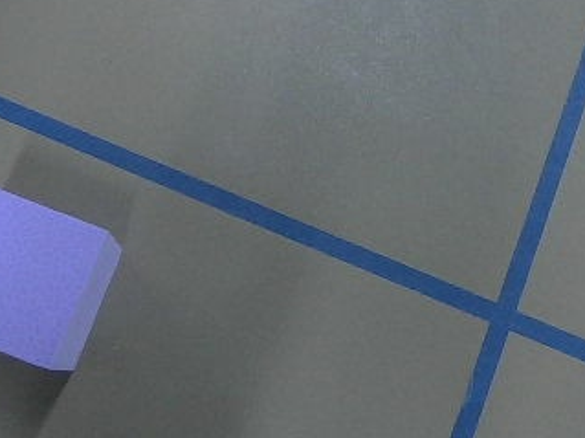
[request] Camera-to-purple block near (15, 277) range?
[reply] It's 34.3 cm away.
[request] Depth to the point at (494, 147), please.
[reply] 43.4 cm from the camera.
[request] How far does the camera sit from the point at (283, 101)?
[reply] It's 42.8 cm away.
